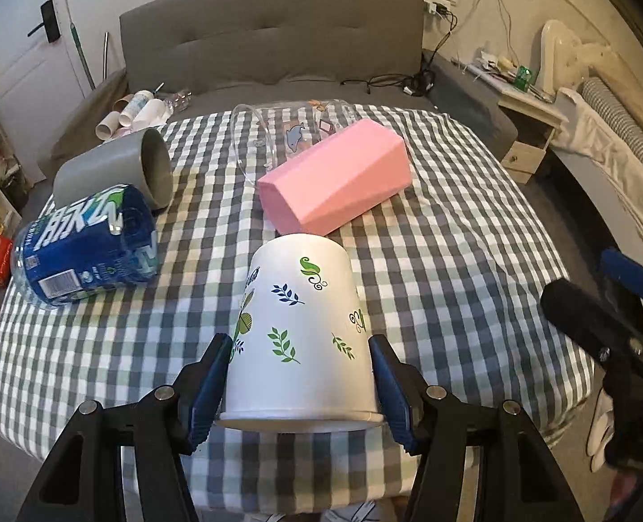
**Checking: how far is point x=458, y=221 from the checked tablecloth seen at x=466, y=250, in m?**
About 0.03 m, straight-line.

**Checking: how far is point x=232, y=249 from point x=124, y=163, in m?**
About 0.11 m, straight-line.

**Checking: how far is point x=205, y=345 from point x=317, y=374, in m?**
About 0.10 m, straight-line.

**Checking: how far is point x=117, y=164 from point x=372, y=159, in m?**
About 0.18 m, straight-line.

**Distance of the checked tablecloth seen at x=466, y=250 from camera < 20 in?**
yes

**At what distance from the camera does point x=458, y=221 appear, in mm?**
Point x=458, y=221 sits about 217 mm away.

